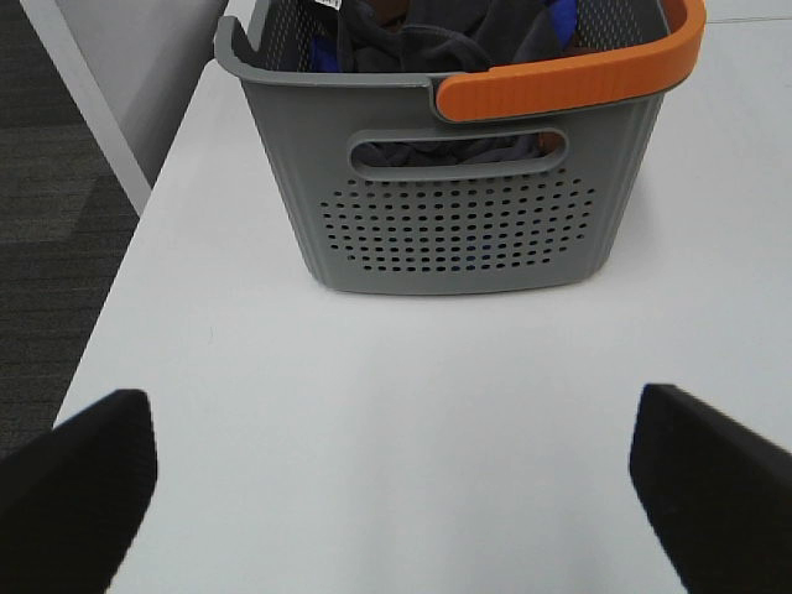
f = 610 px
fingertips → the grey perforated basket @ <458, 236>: 28.3 cm
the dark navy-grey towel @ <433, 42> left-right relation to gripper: right
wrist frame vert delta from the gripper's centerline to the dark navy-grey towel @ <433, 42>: up by 6.9 cm
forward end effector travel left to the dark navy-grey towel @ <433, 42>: 39.7 cm
